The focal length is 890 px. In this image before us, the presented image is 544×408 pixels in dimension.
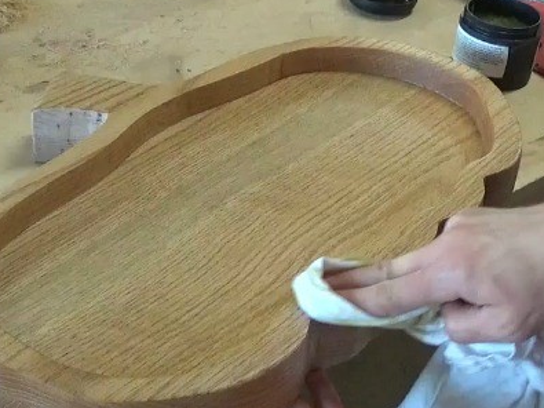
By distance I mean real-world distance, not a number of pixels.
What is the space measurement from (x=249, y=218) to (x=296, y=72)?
8.7 inches

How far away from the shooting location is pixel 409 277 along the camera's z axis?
0.61 meters

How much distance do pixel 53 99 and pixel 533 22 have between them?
0.51 meters

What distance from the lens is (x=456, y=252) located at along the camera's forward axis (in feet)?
2.03

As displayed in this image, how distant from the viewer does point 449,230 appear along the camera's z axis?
0.64 metres

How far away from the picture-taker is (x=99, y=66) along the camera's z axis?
927mm

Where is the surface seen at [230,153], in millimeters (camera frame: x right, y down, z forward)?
(-35, -43, 764)

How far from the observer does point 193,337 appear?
1.95ft

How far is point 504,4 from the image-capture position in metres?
0.98

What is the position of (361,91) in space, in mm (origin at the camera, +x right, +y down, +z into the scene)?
(85, -106, 856)

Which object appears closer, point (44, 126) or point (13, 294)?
point (13, 294)

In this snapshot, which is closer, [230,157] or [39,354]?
[39,354]

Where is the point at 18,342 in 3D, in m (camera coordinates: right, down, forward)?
(-0.16, 0.09, 0.55)

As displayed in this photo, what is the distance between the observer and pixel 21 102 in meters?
0.86

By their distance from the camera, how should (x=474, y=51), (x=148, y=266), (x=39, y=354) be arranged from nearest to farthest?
(x=39, y=354) → (x=148, y=266) → (x=474, y=51)

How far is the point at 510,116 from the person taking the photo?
2.57ft

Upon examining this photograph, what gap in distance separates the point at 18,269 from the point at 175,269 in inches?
4.4

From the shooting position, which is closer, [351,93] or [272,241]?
[272,241]

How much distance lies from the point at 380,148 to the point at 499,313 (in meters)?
0.21

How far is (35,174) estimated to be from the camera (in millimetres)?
674

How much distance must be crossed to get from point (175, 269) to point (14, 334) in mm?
127

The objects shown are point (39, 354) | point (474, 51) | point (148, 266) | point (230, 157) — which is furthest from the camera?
point (474, 51)

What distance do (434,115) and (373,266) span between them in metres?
0.25
